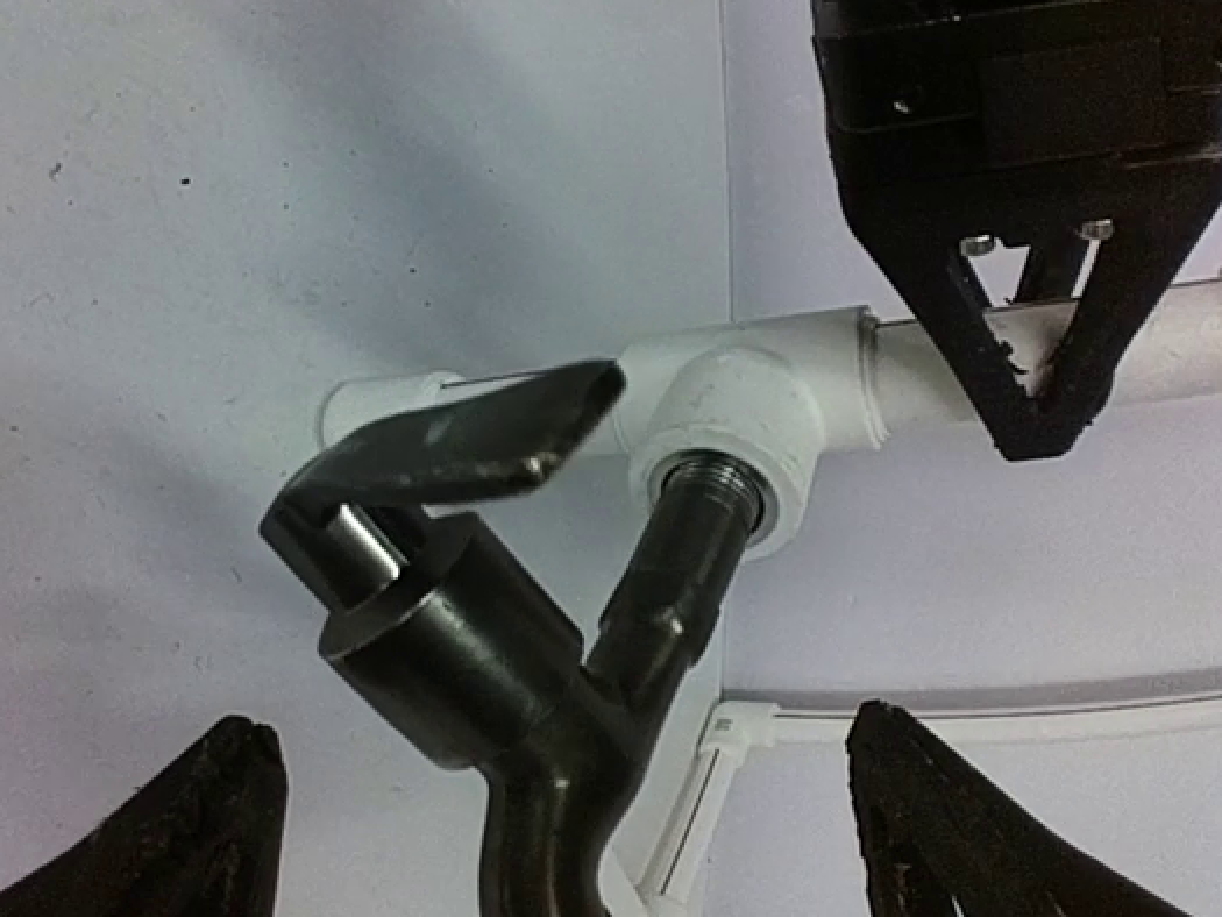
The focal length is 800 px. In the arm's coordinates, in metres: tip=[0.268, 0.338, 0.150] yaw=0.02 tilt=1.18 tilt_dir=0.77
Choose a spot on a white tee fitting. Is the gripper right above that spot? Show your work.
White tee fitting: at (752, 394)
Spot straight below the gripper: (518, 752)
Offset right in the image ≈ 0.071 m
Offset up in the image ≈ 0.059 m
Image right, in the arm's axes = (cos(yaw), sin(yaw)) = (cos(0.02), sin(0.02)) = (1.000, 0.020)
Image up, in the arm's axes = (-sin(yaw), cos(yaw)) = (-0.020, 1.000)
Move = offset right · image right + offset up · image up = 0.071 · (1.000, 0.020) + 0.059 · (-0.020, 1.000) = (0.070, 0.060) m
New position = tip + move = (0.268, 0.338) + (0.070, 0.060) = (0.338, 0.398) m
Length of the move = √(0.070² + 0.060²) = 0.092 m
Lined up (within 0.02 m)? 0.092 ≥ 0.02, so no
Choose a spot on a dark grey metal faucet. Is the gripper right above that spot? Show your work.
Dark grey metal faucet: at (531, 662)
Spot straight below the gripper: (518, 752)
Offset right in the image ≈ 0.002 m
Offset up in the image ≈ 0.013 m
Image right, in the arm's axes = (cos(yaw), sin(yaw)) = (cos(0.02), sin(0.02)) = (1.000, 0.020)
Image up, in the arm's axes = (-sin(yaw), cos(yaw)) = (-0.020, 1.000)
Move = offset right · image right + offset up · image up = 0.002 · (1.000, 0.020) + 0.013 · (-0.020, 1.000) = (0.002, 0.013) m
New position = tip + move = (0.268, 0.338) + (0.002, 0.013) = (0.270, 0.351) m
Length of the move = √(0.002² + 0.013²) = 0.013 m
Lined up (within 0.02 m)? 0.013 < 0.02, so yes
